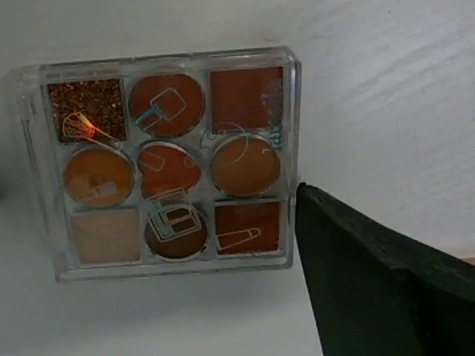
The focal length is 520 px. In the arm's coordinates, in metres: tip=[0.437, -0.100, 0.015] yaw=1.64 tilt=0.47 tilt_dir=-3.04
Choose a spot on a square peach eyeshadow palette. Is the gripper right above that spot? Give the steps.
Square peach eyeshadow palette: pixel (163, 158)
Where the gripper would land: (142, 191)
Gap right in the picture: about 0.007 m
Gap up in the picture: about 0.012 m
Picture right, in the arm's axes = (cos(yaw), sin(yaw)) = (cos(1.64), sin(1.64)) = (-0.069, 0.998)
Picture up, in the arm's axes = (-sin(yaw), cos(yaw)) = (-0.998, -0.069)
Move = gap right * picture right + gap up * picture up = 0.007 * (-0.069, 0.998) + 0.012 * (-0.998, -0.069) = (-0.012, 0.006) m
New position = tip + move = (0.437, -0.100) + (-0.012, 0.006) = (0.425, -0.094) m
Distance to move = sqrt((-0.012)^2 + 0.006^2) = 0.013 m
Lined up (within 0.02 m)? 0.013 < 0.02, so yes
